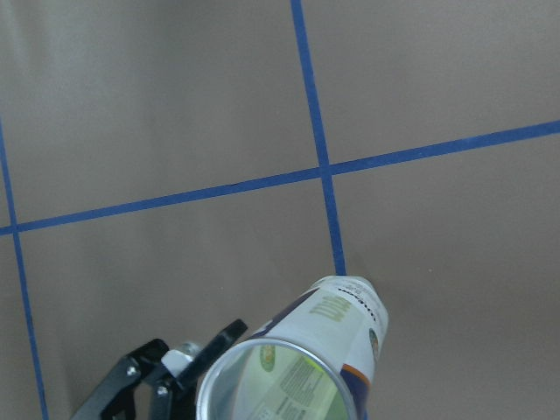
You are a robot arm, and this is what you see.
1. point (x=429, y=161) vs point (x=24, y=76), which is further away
Point (x=24, y=76)
